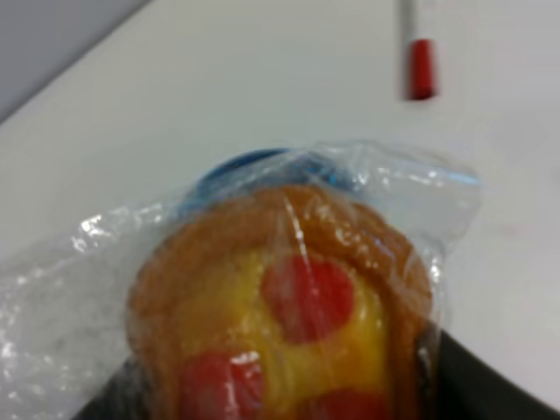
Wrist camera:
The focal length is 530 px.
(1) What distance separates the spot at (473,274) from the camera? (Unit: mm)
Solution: 315 millimeters
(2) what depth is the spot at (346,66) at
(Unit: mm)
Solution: 381 millimeters
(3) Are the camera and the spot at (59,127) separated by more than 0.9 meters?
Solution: no
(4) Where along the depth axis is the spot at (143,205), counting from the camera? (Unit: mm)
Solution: 329 millimeters
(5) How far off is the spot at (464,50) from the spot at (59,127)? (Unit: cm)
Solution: 28.5 centimeters
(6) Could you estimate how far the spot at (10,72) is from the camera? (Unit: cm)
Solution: 35.6 centimeters
